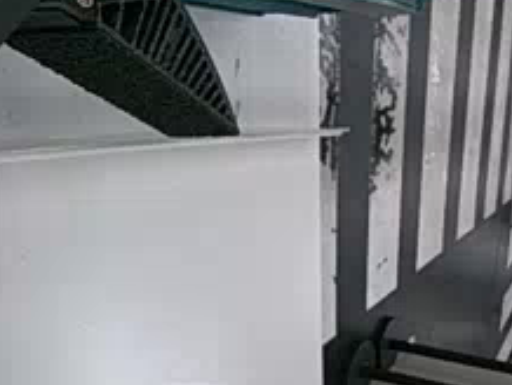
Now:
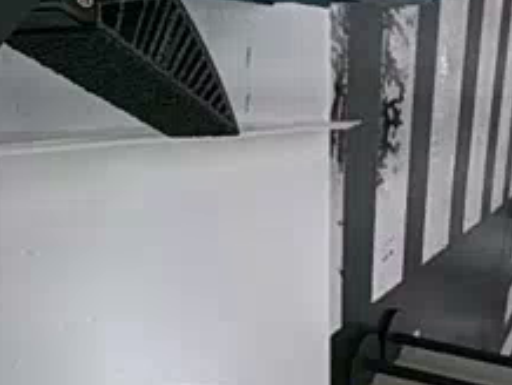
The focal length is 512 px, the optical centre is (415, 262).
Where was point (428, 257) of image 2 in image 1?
[422, 264]
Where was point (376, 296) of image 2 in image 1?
[371, 304]
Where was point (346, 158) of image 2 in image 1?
[338, 165]
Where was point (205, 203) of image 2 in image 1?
[198, 208]
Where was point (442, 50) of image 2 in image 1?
[433, 59]
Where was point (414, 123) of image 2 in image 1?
[407, 130]
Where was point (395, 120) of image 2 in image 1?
[388, 128]
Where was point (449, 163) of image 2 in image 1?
[443, 170]
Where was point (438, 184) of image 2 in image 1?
[431, 191]
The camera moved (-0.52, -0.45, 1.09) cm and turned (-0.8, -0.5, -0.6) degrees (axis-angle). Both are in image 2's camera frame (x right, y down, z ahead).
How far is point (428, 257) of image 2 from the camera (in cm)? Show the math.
Match in image 1: (422, 264)
Lens distortion: small
Without the rotation = (422, 264) rotated by (0.8, 0.5, 0.6) degrees = (426, 257)
Parallax in x = 426 - 428 = -2 px, too small to triangulate
Estimated depth ≈ 343.7 cm
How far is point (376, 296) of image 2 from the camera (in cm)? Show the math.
Match in image 1: (371, 304)
Lens distortion: small
Without the rotation = (371, 304) rotated by (0.8, 0.5, 0.6) degrees = (375, 296)
Parallax in x = 375 - 376 = -1 px, too small to triangulate
Estimated depth ≈ 271.9 cm
